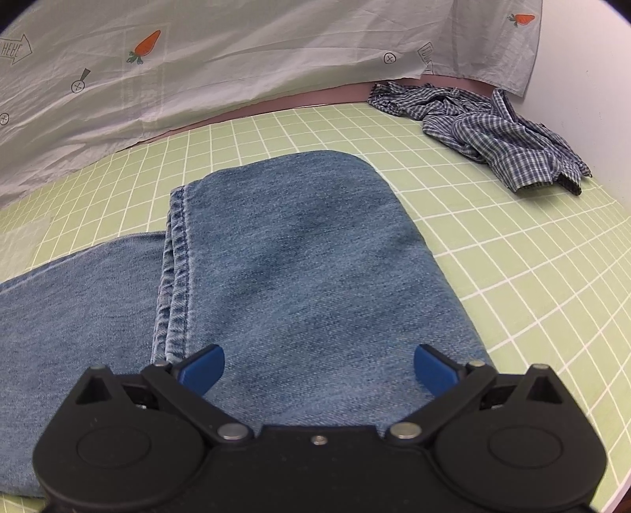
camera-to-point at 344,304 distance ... 7.1 inches
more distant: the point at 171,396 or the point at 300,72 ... The point at 300,72
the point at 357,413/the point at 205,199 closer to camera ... The point at 357,413
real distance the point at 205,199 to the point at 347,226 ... 4.5 inches
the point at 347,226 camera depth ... 8.6 inches
